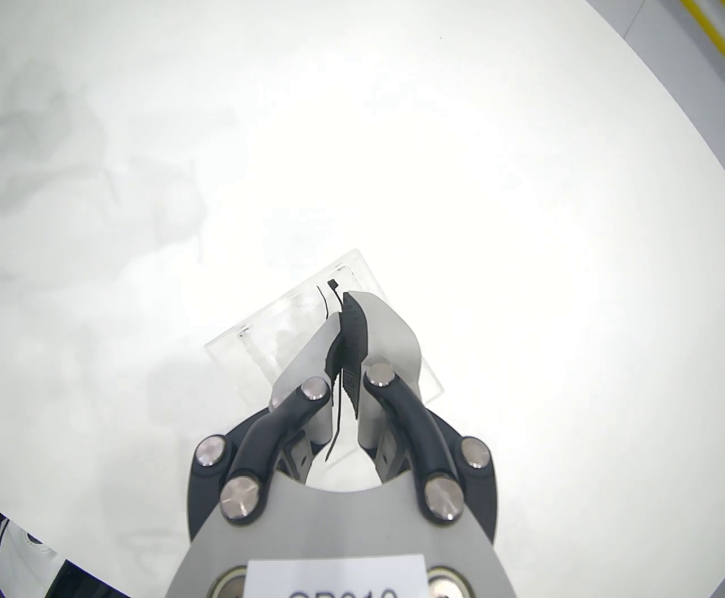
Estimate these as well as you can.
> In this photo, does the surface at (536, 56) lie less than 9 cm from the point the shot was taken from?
No.
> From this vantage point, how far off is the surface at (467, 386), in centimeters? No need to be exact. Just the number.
20
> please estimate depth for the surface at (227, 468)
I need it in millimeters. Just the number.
68
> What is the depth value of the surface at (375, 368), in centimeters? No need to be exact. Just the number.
9
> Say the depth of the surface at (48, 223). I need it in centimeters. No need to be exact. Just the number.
17
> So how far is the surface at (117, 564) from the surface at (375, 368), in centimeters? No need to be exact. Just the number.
27
